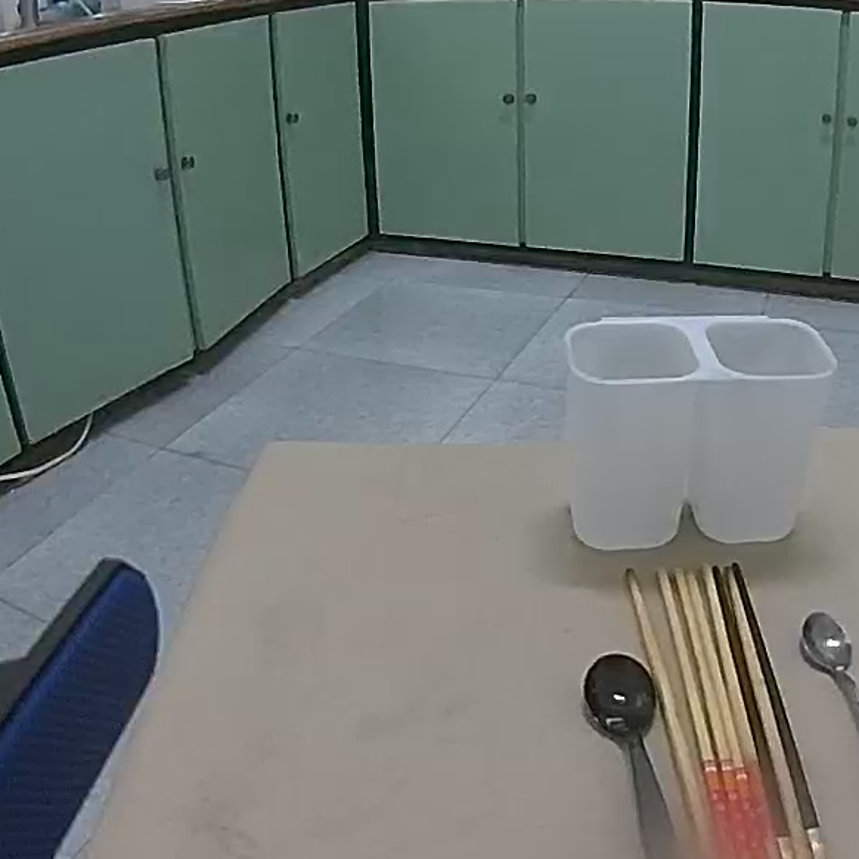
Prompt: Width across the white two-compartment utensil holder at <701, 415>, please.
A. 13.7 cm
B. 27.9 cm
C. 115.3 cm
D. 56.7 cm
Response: A.

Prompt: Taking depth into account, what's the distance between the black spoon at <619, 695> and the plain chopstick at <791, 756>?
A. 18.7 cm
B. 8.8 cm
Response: B.

